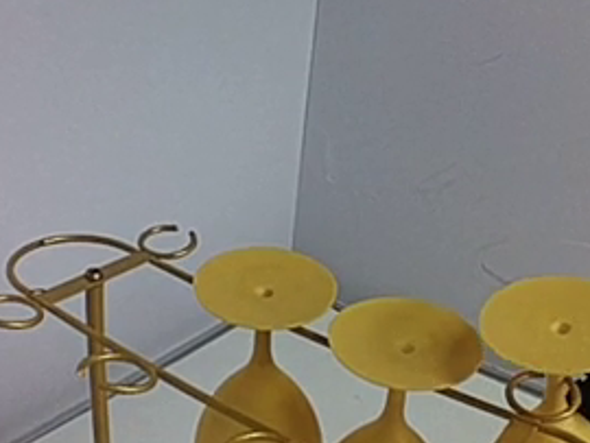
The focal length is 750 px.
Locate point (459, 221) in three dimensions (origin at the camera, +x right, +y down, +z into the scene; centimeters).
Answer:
(20.3, 0.1, 90.4)

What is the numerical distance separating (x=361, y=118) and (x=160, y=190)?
28.3 cm

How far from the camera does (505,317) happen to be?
1.100ft

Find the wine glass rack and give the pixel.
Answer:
[99,435]

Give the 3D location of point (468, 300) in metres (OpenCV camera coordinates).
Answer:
(0.220, 0.102, 0.931)

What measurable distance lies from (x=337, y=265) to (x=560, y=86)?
410 mm

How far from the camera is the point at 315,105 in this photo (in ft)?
3.20

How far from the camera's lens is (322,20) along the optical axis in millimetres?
929

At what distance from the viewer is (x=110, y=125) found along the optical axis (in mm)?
724

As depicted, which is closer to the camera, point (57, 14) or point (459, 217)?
point (57, 14)

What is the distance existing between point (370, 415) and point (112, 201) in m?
0.36

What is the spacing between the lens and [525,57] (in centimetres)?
78.8

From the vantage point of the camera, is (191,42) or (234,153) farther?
(234,153)

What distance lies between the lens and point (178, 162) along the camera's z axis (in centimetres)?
82.3

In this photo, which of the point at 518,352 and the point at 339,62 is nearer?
the point at 518,352

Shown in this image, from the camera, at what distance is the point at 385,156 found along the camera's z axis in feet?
3.07

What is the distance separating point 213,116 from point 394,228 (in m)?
0.28

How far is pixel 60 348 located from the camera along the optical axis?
0.76 meters
